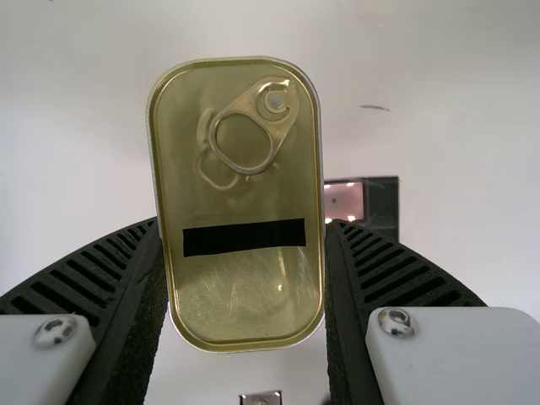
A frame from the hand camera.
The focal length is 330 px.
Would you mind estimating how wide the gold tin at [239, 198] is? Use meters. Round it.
Somewhere near 0.06 meters.

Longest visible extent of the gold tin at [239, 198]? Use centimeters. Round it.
Roughly 10 centimeters.

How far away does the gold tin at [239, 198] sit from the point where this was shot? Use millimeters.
Looks like 112 millimeters.

